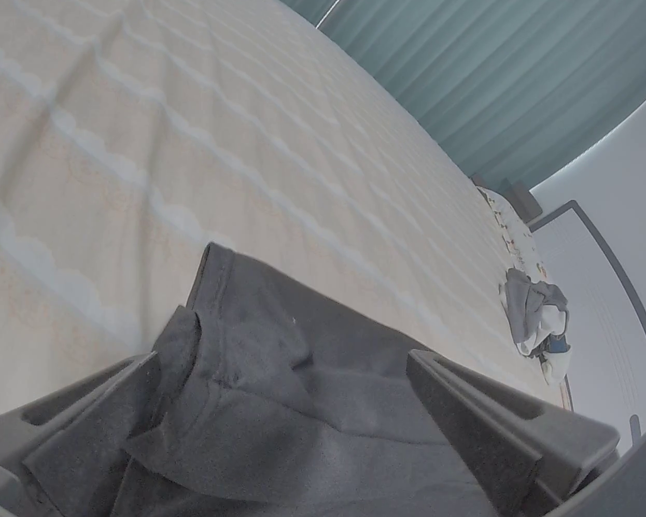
The difference in camera distance, the spot at <502, 148> minus the spot at <462, 284>, is 105 cm.
The difference in camera distance, the spot at <417, 142> minus the spot at <112, 21>, is 65 cm.
The difference in camera distance, the spot at <197, 191> minus the spot at <115, 240>, is 5 cm.
The distance between the camera and the spot at <191, 275> comes out to 14 cm.
As the crow flies, the spot at <417, 142> to the spot at <462, 284> is 56 cm.
Taking depth into account, the spot at <502, 148> and the spot at <115, 240> are 198 cm apart.
